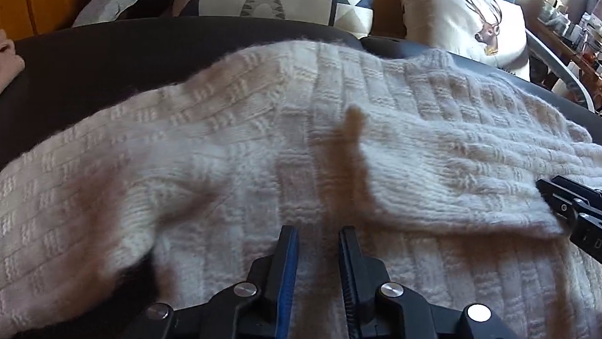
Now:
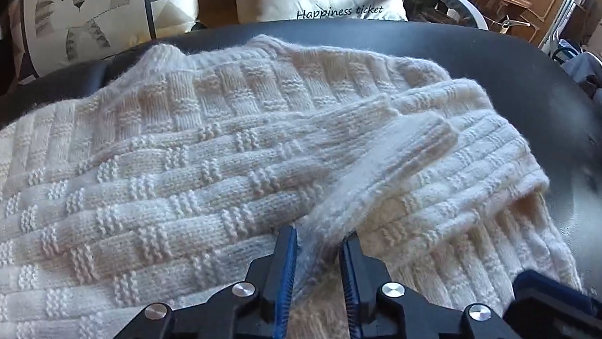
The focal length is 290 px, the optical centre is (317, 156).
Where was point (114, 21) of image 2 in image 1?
[298, 6]
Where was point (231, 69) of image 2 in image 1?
[493, 88]
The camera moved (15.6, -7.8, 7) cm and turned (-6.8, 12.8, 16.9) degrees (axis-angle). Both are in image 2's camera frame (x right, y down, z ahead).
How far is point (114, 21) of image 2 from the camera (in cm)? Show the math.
Same point in image 1: (298, 6)
Lens distortion: too large to triangulate
Depth by eye ≈ 45.4 cm
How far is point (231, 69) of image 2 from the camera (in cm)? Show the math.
Same point in image 1: (493, 88)
Lens distortion: too large to triangulate
Depth by eye ≈ 20.3 cm
